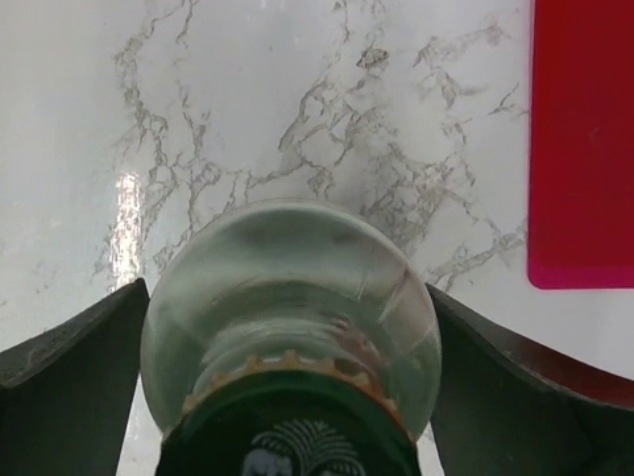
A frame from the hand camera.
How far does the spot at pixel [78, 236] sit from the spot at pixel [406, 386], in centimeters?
16.3 cm
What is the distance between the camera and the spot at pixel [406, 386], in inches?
4.2 in
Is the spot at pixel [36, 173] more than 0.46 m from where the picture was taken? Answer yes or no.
no
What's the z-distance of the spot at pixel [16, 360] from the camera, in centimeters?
8.9 cm
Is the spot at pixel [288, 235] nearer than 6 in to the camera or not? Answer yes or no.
yes
